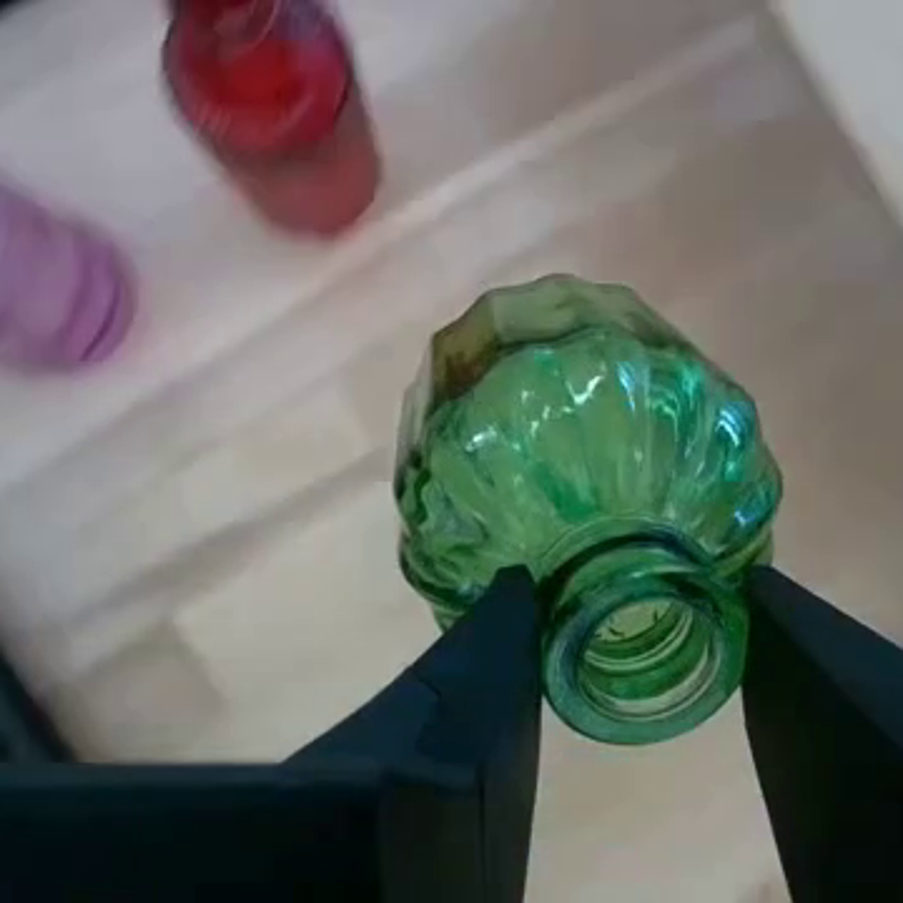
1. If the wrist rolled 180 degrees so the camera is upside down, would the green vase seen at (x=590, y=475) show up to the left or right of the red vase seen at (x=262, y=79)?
Left
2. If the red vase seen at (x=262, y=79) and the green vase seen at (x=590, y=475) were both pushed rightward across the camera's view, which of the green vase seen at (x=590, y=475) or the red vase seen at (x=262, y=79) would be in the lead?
The green vase
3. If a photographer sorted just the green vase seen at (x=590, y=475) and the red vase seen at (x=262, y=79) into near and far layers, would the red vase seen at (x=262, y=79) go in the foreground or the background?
The background
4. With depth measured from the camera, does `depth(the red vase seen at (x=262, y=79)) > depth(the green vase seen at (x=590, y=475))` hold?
Yes
